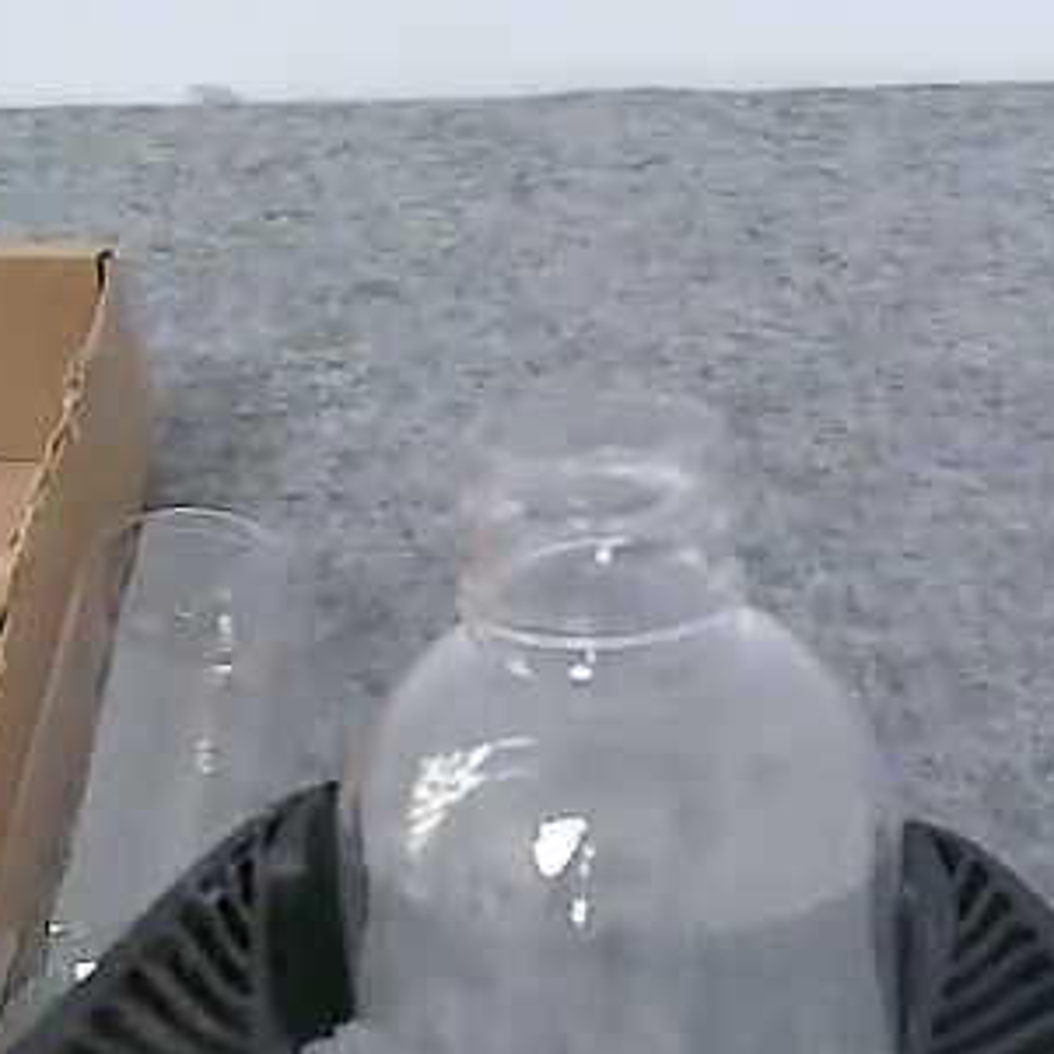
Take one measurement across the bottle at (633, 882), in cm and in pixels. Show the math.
Actual size: about 4.1 cm
Edge pixels: (362, 882), (891, 882)
Apparent size = 891 - 362 = 529 px
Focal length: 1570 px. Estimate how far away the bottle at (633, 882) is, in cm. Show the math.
Distance = focal length * actual size / apparent size = 1570 * 4.1 / 529 = 12.2 cm
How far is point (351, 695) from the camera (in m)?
0.302
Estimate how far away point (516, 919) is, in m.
0.122
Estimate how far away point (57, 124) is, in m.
0.454
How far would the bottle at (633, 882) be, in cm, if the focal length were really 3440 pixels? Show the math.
Distance = focal length * actual size / apparent size = 3440 * 4.1 / 529 = 26.7 cm
